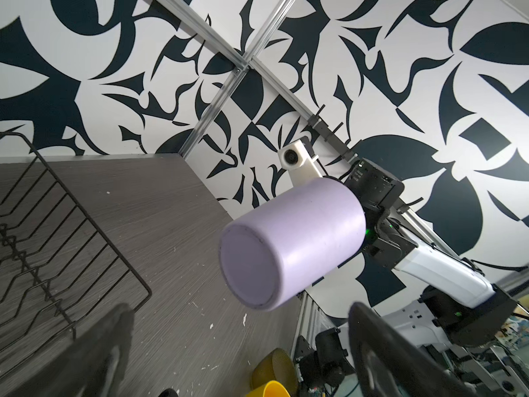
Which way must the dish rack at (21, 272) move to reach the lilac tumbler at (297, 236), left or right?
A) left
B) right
B
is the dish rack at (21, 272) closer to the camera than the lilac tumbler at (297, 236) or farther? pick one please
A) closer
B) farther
B
